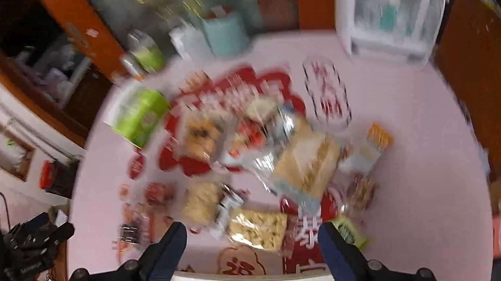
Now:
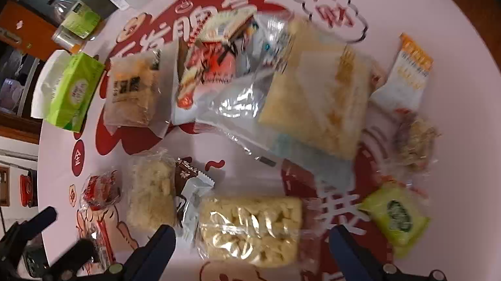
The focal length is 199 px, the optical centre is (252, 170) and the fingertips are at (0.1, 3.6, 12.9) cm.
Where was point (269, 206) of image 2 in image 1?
[270, 215]
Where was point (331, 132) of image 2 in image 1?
[307, 184]
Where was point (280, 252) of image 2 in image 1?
[272, 241]
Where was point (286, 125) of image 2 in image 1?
[285, 177]
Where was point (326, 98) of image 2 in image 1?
[307, 166]
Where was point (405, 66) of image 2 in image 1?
[367, 146]
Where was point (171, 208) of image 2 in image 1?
[213, 210]
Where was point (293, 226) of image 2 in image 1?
[281, 228]
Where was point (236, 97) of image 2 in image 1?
[263, 159]
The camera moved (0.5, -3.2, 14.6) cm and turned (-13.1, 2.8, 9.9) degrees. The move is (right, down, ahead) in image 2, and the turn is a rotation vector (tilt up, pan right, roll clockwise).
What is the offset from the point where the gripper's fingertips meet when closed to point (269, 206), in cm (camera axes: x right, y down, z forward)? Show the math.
Same point in image 1: (270, 215)
Lens distortion: small
Without the rotation = (270, 215) rotated by (13.1, -2.8, -9.9) degrees = (263, 166)
Parallax in y = 166 − 206 = -40 px
Pixels from centre = 166 − 170 = -4 px
Depth = (focal length × move down − pixels from centre × move ahead) ÷ parallax = (199 × (-3.2) − (-4) × 14.6) ÷ (-40) = (-636.8 − (-58.4)) ÷ (-40) = -578.4 ÷ (-40) = 14.5 cm
Right of the camera = (x − centre x) × depth ÷ focal length = (269 − 252) × 14.5 ÷ 199 = 1.2 cm
Down from the camera = (y − centre y) × depth ÷ focal length = (206 − 170) × 14.5 ÷ 199 = 2.6 cm
Offset = (right, down, depth) − fingertips = (1.2, 2.6, 14.5) − (0.1, 3.6, 12.9) = (1.1, -1.0, 1.6) cm
Would the fingertips close on that exact spot? no
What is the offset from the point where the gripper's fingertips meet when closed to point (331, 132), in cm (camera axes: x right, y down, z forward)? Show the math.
Same point in image 1: (307, 184)
Lens distortion: too large to triangulate
Depth ≈ 13.6 cm
Right of the camera ≈ 5.8 cm
Down from the camera ≈ -2.8 cm
Offset = (right, down, depth) − fingertips = (5.8, -2.8, 13.6) − (0.1, 3.6, 12.9) = (5.7, -6.4, 0.7) cm
Would the fingertips close on that exact spot? no
